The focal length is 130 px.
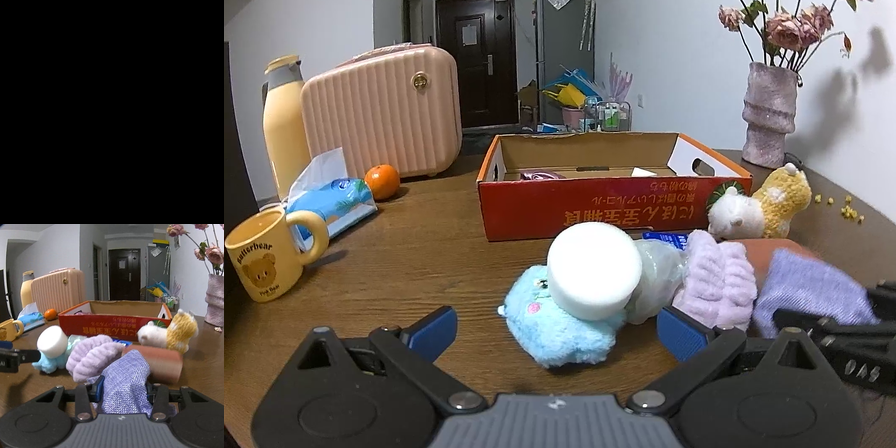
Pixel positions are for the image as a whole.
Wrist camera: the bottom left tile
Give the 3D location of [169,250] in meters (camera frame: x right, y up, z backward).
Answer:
(1.255, 2.025, -2.272)

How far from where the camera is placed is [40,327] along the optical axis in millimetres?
514

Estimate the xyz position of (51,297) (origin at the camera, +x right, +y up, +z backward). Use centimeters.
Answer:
(-32.5, 20.9, -60.6)

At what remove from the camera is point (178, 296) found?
1868 mm

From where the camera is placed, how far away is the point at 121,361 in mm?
143

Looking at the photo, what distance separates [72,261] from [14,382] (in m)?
2.991

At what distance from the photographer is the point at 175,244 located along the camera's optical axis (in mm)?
1673

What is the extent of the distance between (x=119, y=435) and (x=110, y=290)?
16.755 feet

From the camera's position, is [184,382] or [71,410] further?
[184,382]

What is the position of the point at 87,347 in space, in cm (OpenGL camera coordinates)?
(-3.8, -1.7, -19.5)

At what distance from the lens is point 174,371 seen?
17.1 cm

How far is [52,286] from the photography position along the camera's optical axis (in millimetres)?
579

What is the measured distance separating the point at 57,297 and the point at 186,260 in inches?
68.57

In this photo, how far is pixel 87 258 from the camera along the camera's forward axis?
2.788 metres

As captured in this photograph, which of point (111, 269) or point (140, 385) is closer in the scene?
point (140, 385)

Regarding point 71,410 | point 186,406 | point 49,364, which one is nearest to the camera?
point 186,406

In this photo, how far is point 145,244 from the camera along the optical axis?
3693mm

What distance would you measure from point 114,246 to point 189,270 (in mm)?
3794

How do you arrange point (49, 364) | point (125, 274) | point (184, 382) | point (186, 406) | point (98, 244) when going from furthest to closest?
1. point (125, 274)
2. point (98, 244)
3. point (49, 364)
4. point (184, 382)
5. point (186, 406)

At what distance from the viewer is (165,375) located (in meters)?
0.175

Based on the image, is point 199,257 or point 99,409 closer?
point 99,409

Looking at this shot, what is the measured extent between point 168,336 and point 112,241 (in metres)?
5.099

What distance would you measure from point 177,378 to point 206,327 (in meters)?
0.405
